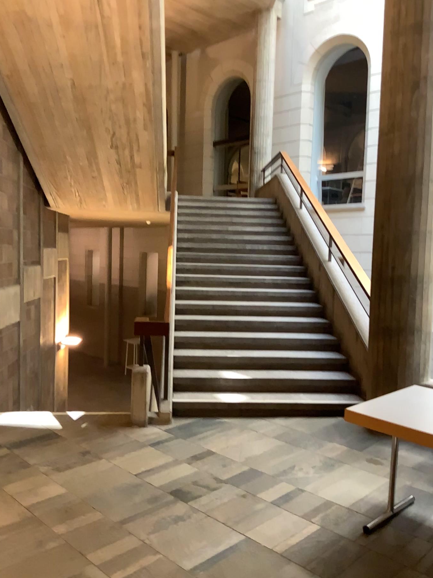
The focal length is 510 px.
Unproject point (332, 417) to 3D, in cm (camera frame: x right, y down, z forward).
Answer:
(111, 123, 484)

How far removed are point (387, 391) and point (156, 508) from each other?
2.46m

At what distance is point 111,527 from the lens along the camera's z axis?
9.49 ft

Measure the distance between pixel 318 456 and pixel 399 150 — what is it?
2.63 metres

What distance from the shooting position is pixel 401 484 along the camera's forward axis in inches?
137

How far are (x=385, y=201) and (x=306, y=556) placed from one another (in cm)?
298

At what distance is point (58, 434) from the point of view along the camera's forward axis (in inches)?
169

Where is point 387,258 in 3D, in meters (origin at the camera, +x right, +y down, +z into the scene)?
(1.51, -0.27, 4.45)

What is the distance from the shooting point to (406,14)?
422 cm

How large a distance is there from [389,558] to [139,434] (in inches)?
90.3

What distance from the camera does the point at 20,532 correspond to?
2.82 metres

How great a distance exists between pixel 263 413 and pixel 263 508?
5.93 ft

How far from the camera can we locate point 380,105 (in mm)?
4486

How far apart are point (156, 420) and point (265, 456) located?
48.1 inches

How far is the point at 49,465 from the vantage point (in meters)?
3.69

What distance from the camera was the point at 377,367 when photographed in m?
4.59

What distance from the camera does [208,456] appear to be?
392 cm

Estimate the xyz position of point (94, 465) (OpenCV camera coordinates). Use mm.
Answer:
(-885, 1279, 3699)
